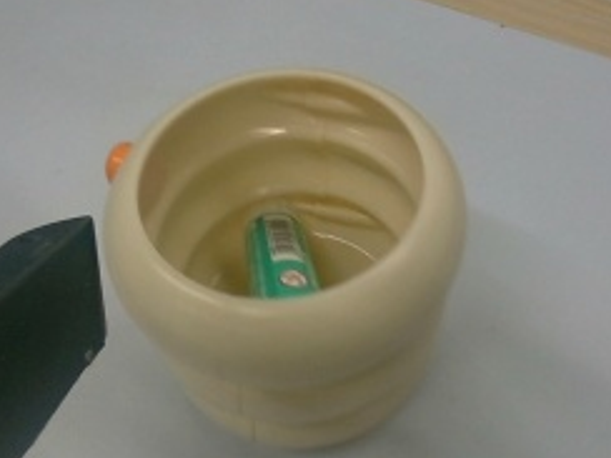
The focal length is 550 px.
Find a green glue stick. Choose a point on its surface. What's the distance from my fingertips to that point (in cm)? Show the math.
Where the fingertips would meet: pixel (357, 231), depth ~ 11.2 cm
Green glue stick: pixel (284, 281), depth ~ 17.1 cm
Ahead = object depth - fingertip depth = 17.1 - 11.2 = 5.9 cm
Right of the fingertips ~ -1.8 cm
Down from the fingertips ~ 1.9 cm
Straight-line distance = sqrt(ahead**2 + right**2 + down**2) = sqrt(5.9**2 + (-1.8)**2 + 1.9**2) = 6.5 cm
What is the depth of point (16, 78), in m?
0.328
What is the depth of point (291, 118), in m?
0.185
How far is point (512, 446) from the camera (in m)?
0.194
